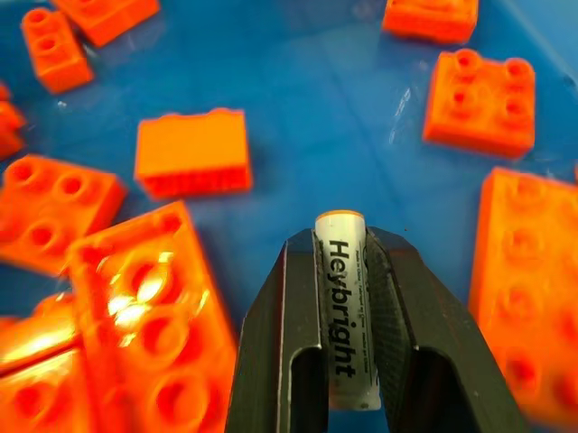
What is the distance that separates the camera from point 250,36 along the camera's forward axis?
147 mm

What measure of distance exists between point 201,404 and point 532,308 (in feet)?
0.262

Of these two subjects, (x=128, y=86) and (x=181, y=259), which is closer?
(x=181, y=259)

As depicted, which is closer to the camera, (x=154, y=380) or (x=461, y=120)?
(x=154, y=380)

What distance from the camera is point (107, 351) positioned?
8.2 centimetres

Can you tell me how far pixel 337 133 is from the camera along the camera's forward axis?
0.410ft

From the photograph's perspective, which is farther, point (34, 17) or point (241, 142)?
point (34, 17)

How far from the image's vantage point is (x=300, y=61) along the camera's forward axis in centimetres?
14.0

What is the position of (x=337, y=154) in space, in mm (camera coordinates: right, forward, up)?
(18, 122, 21)

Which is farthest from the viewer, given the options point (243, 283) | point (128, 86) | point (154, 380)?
point (128, 86)

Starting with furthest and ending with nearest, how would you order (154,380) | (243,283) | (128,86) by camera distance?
(128,86) > (243,283) > (154,380)

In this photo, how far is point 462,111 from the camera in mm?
117

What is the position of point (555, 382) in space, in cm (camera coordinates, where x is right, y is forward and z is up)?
(6.0, 7.7, -3.7)

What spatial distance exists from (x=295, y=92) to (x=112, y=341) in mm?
101

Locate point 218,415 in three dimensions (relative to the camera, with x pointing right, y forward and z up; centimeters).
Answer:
(-1.4, 7.6, -4.3)

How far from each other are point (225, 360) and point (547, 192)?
0.320ft

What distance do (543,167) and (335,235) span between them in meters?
0.081

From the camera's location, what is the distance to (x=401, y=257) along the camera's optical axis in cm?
7.6

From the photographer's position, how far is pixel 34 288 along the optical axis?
0.102 m

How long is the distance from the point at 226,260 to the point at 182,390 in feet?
0.126

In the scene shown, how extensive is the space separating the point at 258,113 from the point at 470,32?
9.1cm

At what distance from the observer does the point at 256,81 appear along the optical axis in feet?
0.445

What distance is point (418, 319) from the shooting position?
0.061m
